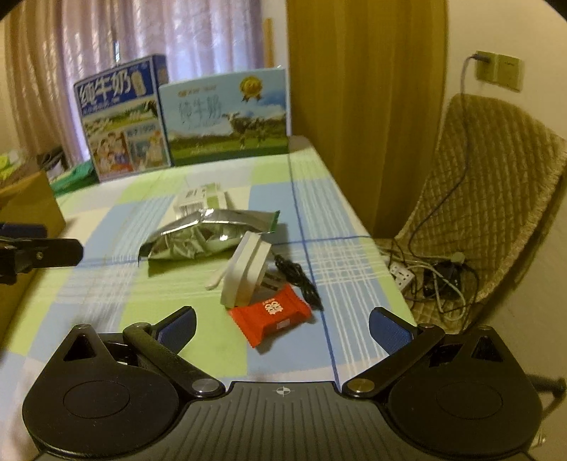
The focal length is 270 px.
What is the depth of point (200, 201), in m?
0.337
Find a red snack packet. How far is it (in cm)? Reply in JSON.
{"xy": [260, 319], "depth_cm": 23.1}
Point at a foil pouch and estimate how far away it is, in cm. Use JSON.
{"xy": [209, 231], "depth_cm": 30.8}
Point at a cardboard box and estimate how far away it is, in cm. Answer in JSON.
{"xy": [119, 100], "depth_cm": 45.1}
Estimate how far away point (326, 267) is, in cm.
31.1
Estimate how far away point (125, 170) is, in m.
0.563
